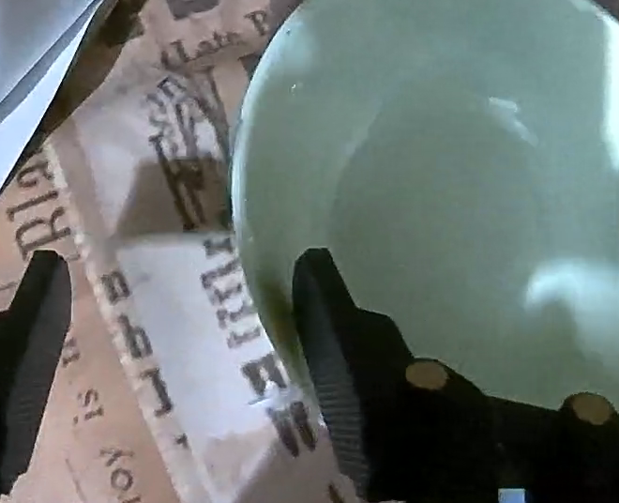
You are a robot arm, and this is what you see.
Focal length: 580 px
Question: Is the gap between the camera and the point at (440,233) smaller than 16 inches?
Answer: Yes

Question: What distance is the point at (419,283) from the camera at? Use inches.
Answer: About 6.8 inches

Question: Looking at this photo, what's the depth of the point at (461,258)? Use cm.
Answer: About 17.8 centimeters

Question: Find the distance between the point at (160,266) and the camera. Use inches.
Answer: About 6.3 inches

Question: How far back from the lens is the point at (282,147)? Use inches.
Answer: About 5.6 inches

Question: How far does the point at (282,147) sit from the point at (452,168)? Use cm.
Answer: About 6.4 centimeters

